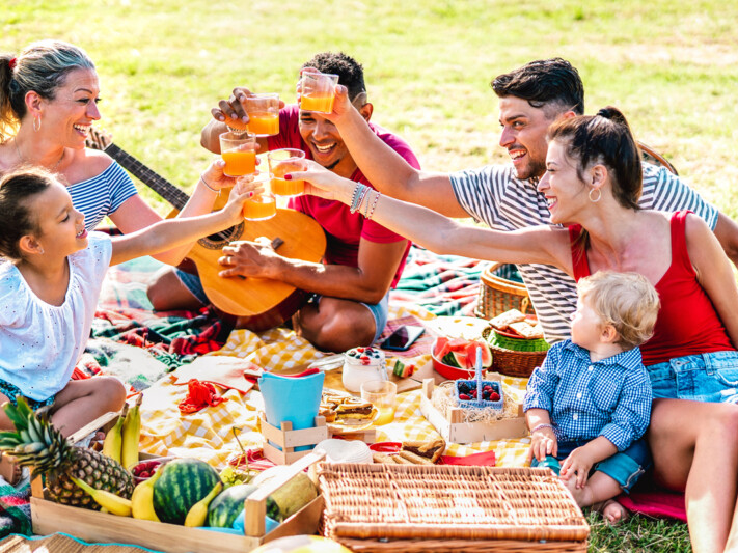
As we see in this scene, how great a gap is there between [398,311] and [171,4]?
12099mm

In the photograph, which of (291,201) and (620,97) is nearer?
(291,201)

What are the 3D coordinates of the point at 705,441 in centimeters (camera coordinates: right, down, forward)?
(127, 62, 314)

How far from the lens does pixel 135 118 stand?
403 inches

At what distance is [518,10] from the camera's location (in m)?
16.0

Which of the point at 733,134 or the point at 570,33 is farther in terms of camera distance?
the point at 570,33

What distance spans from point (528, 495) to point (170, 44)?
1216 centimetres

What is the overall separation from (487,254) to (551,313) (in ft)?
1.97

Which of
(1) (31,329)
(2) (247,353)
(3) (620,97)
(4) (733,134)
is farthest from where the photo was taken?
(3) (620,97)

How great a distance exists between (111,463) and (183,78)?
384 inches

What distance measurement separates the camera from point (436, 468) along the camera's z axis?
9.52ft

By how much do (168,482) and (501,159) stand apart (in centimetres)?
716

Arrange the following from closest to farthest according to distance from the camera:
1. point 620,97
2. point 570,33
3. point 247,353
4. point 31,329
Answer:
point 31,329 → point 247,353 → point 620,97 → point 570,33

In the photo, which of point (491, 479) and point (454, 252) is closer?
point (491, 479)

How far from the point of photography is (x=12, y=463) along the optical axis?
3348mm

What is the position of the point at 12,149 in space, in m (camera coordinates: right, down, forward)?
(-1.82, -0.65, 4.19)

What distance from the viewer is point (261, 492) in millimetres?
2667

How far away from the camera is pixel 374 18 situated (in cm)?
1547

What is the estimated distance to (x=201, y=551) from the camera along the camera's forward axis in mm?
2762

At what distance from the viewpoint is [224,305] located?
5.05m

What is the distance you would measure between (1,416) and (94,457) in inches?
31.0

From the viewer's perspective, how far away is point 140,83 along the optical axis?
11.5m

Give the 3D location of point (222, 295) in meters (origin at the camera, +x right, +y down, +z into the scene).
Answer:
(-0.90, 0.12, 5.07)
